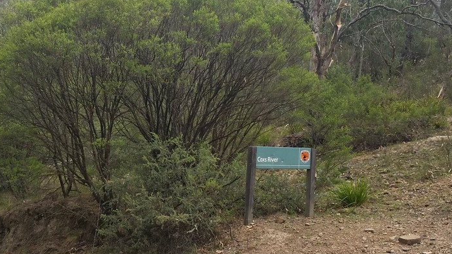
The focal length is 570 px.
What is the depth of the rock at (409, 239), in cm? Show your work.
Endpoints: (398, 239), (421, 239)
Real span ≈ 31.4 cm
Span in pixels = 421 - 398 = 23 px
Depth = focal length × real span / span in pixels = 570 × 31.4 / 23 = 778.2 cm
